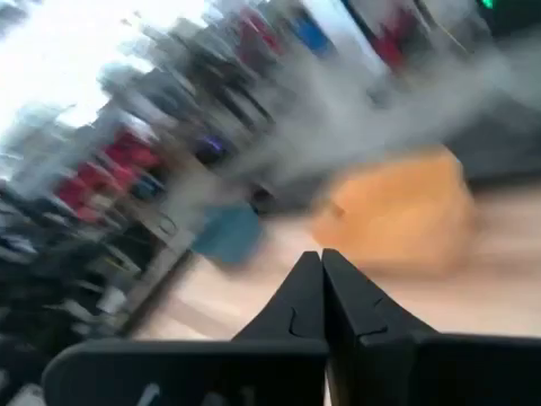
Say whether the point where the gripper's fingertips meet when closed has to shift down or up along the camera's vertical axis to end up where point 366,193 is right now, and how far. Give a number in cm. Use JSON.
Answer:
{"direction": "up", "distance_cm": 3.1}

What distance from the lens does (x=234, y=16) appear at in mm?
2354

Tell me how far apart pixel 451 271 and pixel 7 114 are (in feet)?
9.682

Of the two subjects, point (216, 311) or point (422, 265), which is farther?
point (216, 311)

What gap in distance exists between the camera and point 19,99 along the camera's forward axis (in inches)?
97.47

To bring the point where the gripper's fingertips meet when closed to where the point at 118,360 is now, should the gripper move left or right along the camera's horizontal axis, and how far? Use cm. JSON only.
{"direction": "left", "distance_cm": 2.9}

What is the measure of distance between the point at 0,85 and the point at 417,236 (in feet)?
9.694

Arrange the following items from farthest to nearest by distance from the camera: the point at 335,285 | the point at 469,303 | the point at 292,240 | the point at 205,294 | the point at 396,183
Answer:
1. the point at 205,294
2. the point at 292,240
3. the point at 396,183
4. the point at 469,303
5. the point at 335,285

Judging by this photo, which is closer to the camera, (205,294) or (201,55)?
(205,294)

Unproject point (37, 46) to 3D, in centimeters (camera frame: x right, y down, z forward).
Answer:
(-153.6, -103.2, 244.6)

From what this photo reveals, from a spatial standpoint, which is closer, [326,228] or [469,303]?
[469,303]

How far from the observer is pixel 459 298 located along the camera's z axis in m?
0.280

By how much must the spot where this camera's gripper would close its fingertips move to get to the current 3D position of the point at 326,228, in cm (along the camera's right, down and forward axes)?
(5.2, 1.0, 31.7)

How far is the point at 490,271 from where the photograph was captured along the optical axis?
277 millimetres

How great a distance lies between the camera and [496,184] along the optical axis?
33.6cm

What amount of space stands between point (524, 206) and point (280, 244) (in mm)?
324

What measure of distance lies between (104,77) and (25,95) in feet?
1.713

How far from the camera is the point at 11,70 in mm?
2436

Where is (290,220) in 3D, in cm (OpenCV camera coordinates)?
(3.2, 2.7, 57.8)

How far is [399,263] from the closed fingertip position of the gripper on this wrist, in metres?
0.264

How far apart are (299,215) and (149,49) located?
7.782 feet

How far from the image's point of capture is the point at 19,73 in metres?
2.453

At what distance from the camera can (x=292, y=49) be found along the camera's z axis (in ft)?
7.694

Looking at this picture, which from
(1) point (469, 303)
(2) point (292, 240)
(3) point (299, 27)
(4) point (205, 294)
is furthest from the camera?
(3) point (299, 27)

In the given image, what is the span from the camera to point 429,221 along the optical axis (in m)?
0.307

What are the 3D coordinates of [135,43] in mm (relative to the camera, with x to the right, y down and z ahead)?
(-914, -1086, 2509)

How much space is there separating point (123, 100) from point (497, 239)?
2721 millimetres
